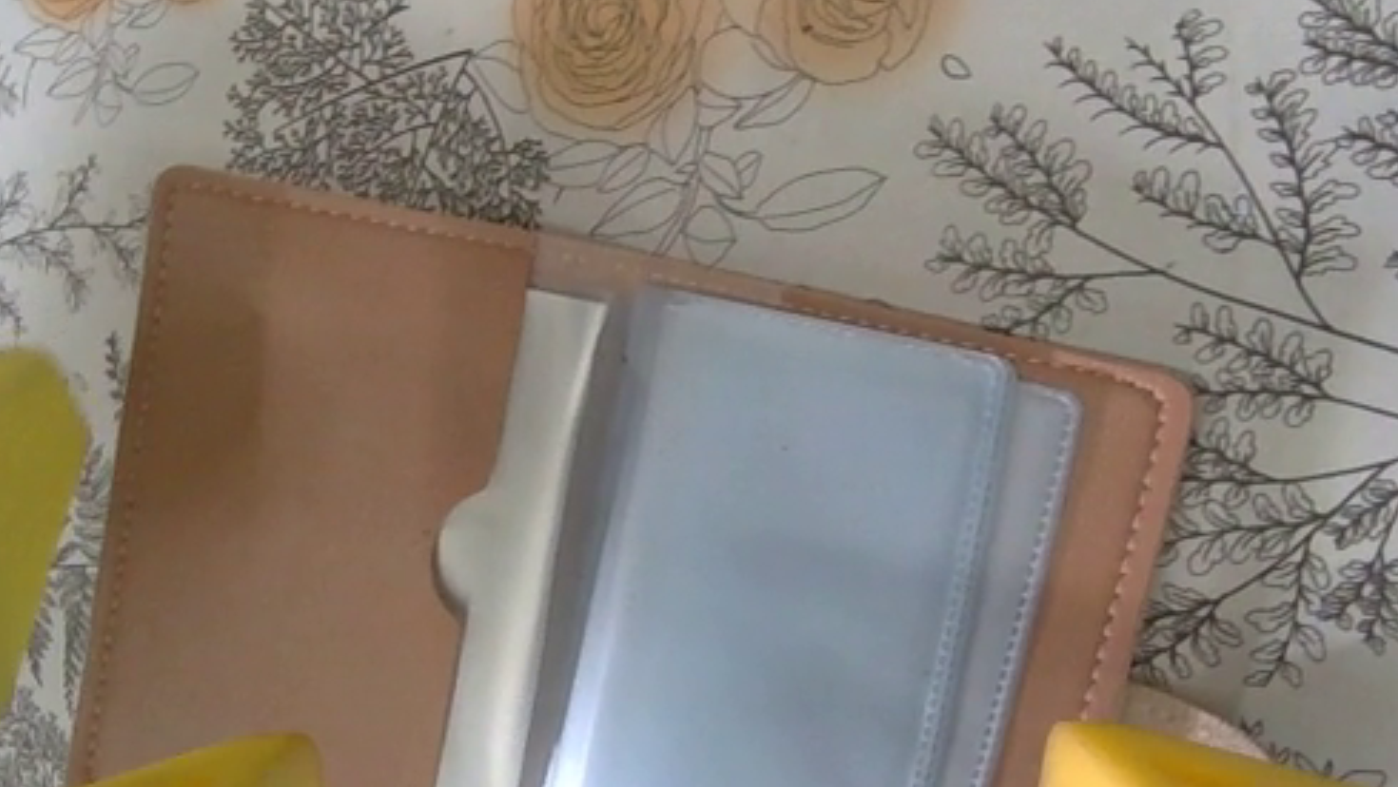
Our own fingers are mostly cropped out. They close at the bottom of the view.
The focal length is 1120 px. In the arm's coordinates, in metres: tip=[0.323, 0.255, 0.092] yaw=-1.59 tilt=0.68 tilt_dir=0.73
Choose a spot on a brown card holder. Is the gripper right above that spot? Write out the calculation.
Brown card holder: at (323, 337)
Where the gripper would land: (928, 622)
Error right in the picture ≈ -0.086 m
Error up in the picture ≈ 0.043 m
Picture right, in the arm's axes = (cos(yaw), sin(yaw)) = (cos(-1.59), sin(-1.59)) = (-0.019, -1.000)
Picture up, in the arm's axes = (-sin(yaw), cos(yaw)) = (1.000, -0.019)
Move = error right * picture right + error up * picture up = -0.086 * (-0.019, -1.000) + 0.043 * (1.000, -0.019) = (0.045, 0.085) m
Goal = tip + move = (0.323, 0.255) + (0.045, 0.085) = (0.368, 0.340) m
Distance to move = sqrt(0.045^2 + 0.085^2) = 0.096 m
Lined up (within 0.02 m)? 0.096 >= 0.02, so no
